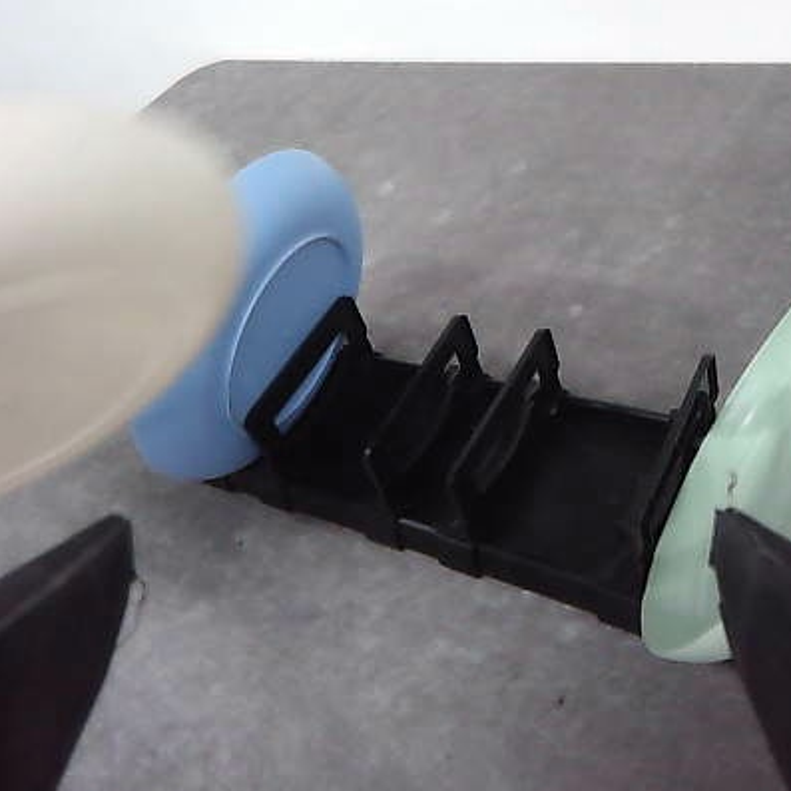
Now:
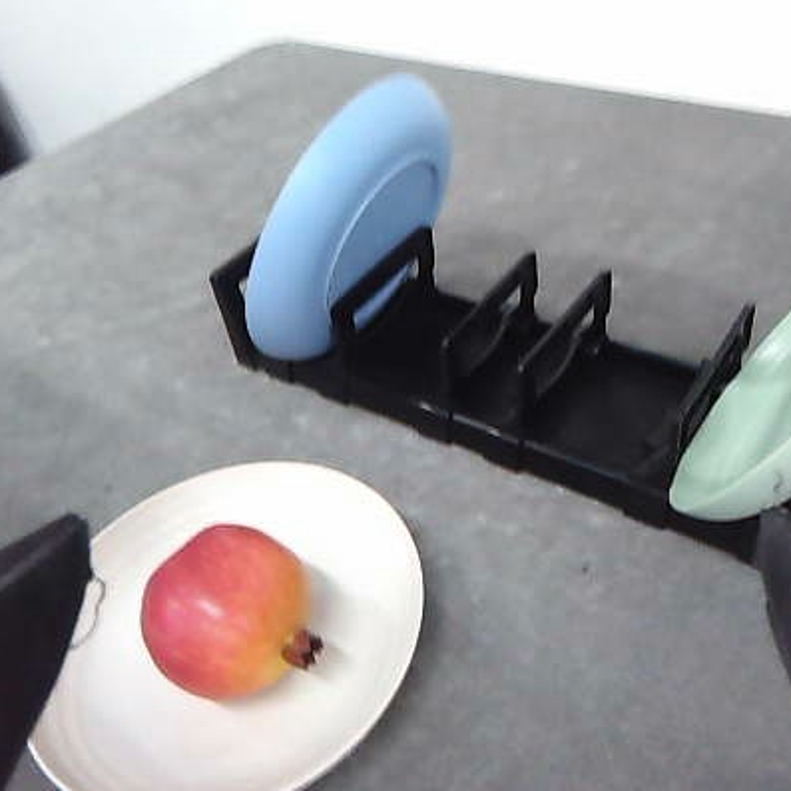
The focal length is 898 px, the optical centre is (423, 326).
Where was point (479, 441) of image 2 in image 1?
[432, 546]
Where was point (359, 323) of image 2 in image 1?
[285, 424]
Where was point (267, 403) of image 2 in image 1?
[209, 519]
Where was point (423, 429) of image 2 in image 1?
[373, 534]
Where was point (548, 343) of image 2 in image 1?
[489, 425]
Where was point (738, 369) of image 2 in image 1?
[712, 420]
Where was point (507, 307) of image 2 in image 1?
[450, 370]
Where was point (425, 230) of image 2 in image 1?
[345, 298]
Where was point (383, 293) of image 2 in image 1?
[310, 380]
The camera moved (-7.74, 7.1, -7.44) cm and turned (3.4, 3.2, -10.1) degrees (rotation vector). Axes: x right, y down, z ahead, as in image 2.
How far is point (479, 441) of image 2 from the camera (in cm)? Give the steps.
Match in image 1: (432, 546)
Lens distortion: small
With the camera's turn undone = (432, 546) rotated by (-3.4, -3.2, 10.1) degrees = (338, 597)
Disparity in y = 597 − 441 = 156 px
Pixels from centre = 597 − 326 = 271 px
Depth = (focal length × move down − pixels from centre × move ahead) ÷ disparity = (898 × 7.1 − 271 × (-7.44)) ÷ 156 = (6375.8 − (-2016.24)) ÷ 156 = 8392.04 ÷ 156 = 53.8 cm
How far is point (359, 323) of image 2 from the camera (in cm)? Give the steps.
Match in image 1: (285, 424)
Lens distortion: small
With the camera's turn undone = (285, 424) rotated by (-3.4, -3.2, 10.1) degrees = (212, 449)
Disparity in x = 212 − 359 = -147 px
Pixels from centre = 212 − 423 = -211 px
Depth = (focal length × move right − pixels from centre × move ahead) ÷ disparity = (898 × (-7.74) − (-211) × (-7.44)) ÷ (-147) = (-6950.52 − 1569.84) ÷ (-147) = -8520.36 ÷ (-147) = 58.0 cm
